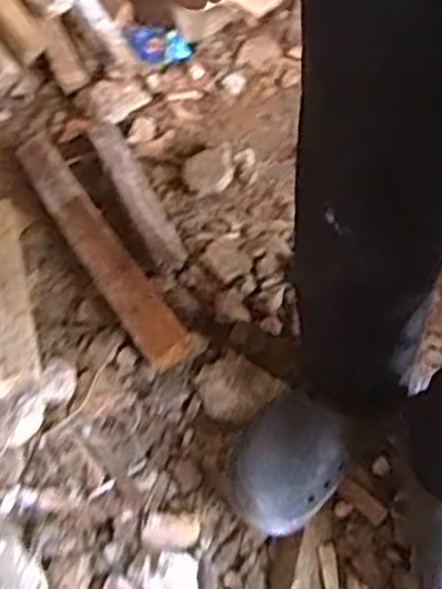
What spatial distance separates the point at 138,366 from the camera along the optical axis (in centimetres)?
98.9

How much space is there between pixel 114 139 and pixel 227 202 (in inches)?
7.86

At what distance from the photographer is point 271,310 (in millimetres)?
1015

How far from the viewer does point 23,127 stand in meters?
1.233

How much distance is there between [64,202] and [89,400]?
1.011 feet

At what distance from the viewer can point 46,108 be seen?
1.255 metres

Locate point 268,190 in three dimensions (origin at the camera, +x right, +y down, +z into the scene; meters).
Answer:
(0.069, -0.153, 1.138)

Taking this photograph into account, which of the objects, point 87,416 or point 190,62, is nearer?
point 87,416

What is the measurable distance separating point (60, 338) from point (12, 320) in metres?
0.072

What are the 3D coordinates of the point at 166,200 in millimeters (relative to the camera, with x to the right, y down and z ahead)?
(-80, -138, 1135)

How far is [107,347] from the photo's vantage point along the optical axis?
39.72 inches

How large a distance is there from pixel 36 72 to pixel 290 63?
42.3cm

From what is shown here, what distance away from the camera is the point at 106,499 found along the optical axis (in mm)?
898

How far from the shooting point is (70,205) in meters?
1.103

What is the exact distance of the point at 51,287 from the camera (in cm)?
106.5

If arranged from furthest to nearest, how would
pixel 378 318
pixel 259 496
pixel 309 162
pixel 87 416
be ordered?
pixel 87 416
pixel 259 496
pixel 378 318
pixel 309 162

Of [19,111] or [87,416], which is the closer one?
[87,416]

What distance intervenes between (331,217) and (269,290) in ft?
1.257

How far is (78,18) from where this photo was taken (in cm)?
126.5

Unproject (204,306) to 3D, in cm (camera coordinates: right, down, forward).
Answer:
(-2.1, 1.5, 101.9)

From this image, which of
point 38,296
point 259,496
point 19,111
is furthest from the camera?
point 19,111

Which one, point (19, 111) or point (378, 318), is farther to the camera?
point (19, 111)

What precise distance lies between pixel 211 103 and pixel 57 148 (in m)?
0.259
